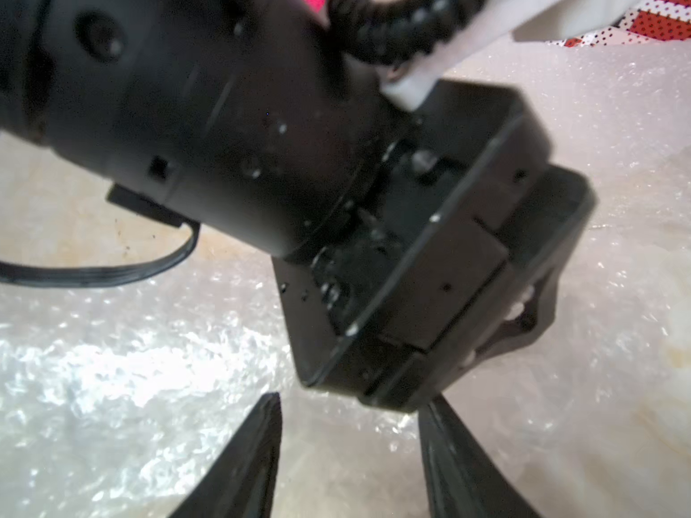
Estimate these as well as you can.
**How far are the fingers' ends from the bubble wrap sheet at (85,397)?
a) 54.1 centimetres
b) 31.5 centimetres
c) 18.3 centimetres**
c) 18.3 centimetres

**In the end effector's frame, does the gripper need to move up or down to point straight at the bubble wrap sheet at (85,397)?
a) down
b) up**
a) down

